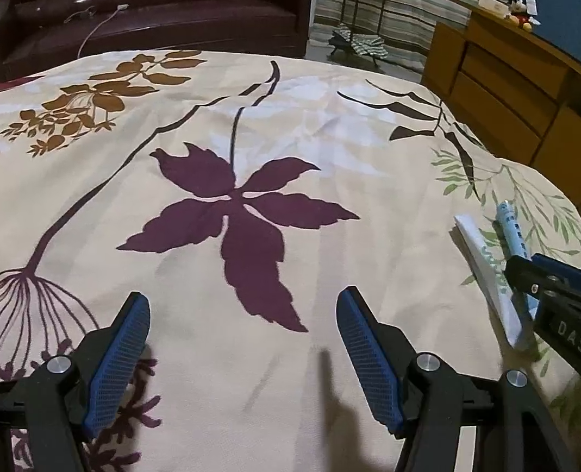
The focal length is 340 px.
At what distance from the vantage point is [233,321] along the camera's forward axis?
0.460 feet

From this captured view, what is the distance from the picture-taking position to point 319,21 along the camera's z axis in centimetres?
214.5

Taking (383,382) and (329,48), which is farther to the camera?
(329,48)

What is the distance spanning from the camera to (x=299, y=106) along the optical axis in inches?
11.53

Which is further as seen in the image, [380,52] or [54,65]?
[380,52]

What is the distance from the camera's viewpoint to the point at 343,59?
204.2 centimetres

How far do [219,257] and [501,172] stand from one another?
0.261 m

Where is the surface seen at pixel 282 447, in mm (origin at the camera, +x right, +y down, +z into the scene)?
(0, 80, 109)

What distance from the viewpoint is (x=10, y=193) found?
16.0 centimetres

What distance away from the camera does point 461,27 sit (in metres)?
1.738

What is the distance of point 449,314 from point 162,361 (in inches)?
5.54

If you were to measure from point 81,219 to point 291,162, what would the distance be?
0.136 m

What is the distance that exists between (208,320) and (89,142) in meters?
0.164

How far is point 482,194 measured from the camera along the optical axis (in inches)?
9.16

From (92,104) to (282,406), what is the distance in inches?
10.97

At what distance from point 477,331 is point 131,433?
0.554 feet

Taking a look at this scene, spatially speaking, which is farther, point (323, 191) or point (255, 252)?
point (323, 191)

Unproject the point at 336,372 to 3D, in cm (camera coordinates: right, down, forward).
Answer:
(2.1, 5.8, 13.2)

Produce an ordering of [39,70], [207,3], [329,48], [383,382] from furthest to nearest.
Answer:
[329,48] → [207,3] → [39,70] → [383,382]

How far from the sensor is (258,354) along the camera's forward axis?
0.435 feet

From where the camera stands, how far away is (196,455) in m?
0.100

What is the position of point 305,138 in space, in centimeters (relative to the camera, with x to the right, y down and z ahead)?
(1.2, -7.1, 23.9)

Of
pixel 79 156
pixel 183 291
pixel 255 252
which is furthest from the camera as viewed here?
pixel 79 156
